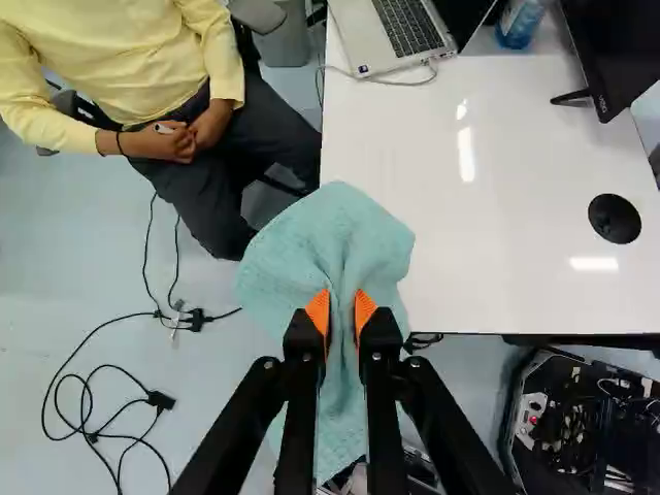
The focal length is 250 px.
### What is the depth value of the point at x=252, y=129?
around 720 mm

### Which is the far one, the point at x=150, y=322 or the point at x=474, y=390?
the point at x=150, y=322

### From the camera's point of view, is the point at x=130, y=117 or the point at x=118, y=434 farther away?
the point at x=118, y=434

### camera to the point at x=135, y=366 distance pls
around 1180 mm

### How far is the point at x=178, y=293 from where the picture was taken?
around 1251 mm

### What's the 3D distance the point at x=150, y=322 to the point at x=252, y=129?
around 1109 mm

